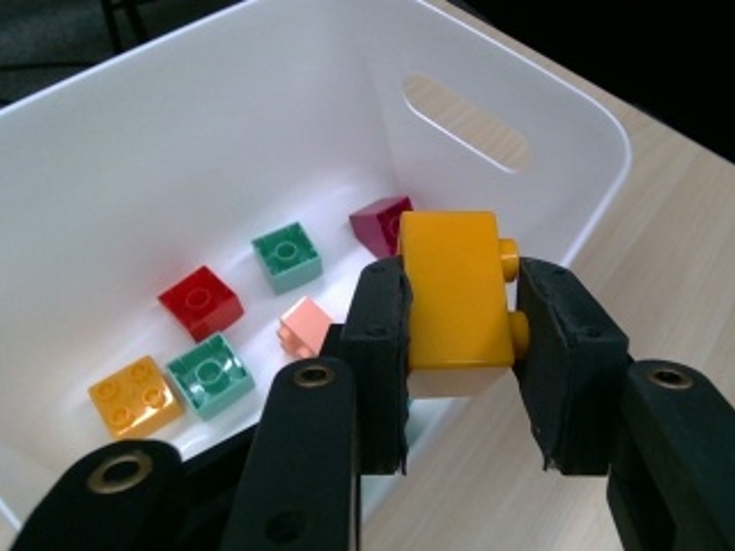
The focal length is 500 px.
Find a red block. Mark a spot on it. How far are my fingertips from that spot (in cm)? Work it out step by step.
Where the fingertips would meet: pixel (465, 308), depth ≈ 11.4 cm
Red block: pixel (200, 301), depth ≈ 27.9 cm
Ahead = object depth - fingertip depth = 27.9 - 11.4 = 16.5 cm
Right of the fingertips ≈ -13.4 cm
Down from the fingertips ≈ 0.7 cm
Straight-line distance = sqrt(ahead^2 + right^2 + down^2) = sqrt(16.5^2 + (-13.4)^2 + 0.7^2) = 21.3 cm
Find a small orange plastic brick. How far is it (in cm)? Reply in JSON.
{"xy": [134, 396], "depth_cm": 24.6}
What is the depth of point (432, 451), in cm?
27.6
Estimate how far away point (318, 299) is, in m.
0.310
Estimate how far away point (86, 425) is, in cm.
25.0
